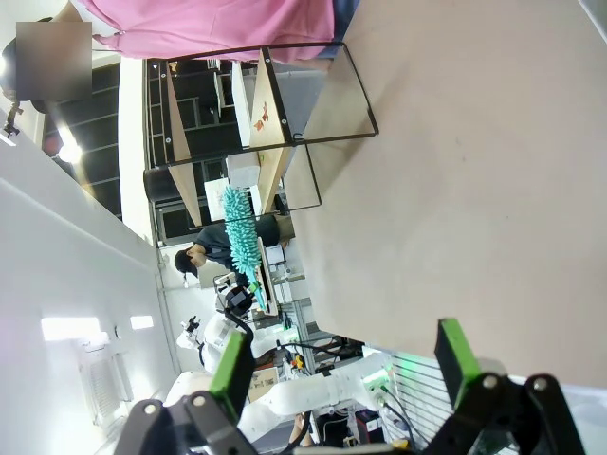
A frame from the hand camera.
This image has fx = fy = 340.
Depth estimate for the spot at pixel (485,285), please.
36.1 cm
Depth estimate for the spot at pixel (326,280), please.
101.7 cm
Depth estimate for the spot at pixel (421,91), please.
40.0 cm
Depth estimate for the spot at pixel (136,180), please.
490.5 cm
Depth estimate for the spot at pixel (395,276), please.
58.6 cm
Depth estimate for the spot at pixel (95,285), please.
296.1 cm
